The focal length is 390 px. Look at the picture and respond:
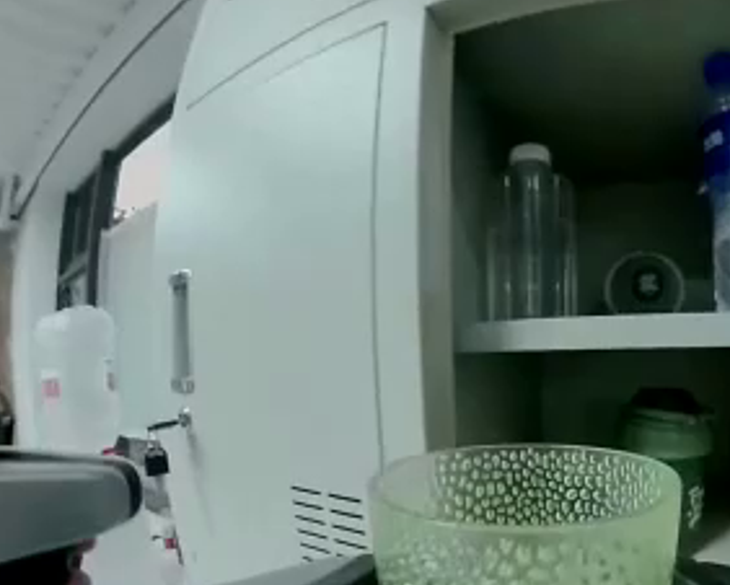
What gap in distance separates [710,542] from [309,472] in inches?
14.07

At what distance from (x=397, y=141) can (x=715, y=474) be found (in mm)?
550

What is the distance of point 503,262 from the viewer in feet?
1.082

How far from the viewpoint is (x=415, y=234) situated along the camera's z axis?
8.76 inches

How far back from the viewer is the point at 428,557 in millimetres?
57

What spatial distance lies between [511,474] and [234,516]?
301 millimetres

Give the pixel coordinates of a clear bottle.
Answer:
(524, 239)

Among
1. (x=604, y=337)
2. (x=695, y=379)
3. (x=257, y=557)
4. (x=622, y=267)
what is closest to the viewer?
(x=604, y=337)

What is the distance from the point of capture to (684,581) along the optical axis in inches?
1.77

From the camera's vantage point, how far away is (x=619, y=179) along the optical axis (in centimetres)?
46.5

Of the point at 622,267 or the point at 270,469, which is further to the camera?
the point at 622,267

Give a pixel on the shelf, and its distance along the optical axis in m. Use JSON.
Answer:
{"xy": [661, 332], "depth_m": 0.177}

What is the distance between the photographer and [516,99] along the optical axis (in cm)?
35.4

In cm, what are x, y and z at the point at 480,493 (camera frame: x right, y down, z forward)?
(2.8, 5.4, 9.3)

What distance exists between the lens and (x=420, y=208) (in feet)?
0.739

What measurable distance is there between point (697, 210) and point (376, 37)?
1.486 feet

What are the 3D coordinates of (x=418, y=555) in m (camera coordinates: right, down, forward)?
(0.006, 0.045, 0.059)

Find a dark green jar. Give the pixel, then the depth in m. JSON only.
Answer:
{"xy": [666, 433], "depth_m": 0.227}

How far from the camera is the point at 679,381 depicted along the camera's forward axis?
39.3 centimetres

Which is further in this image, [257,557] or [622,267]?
[622,267]
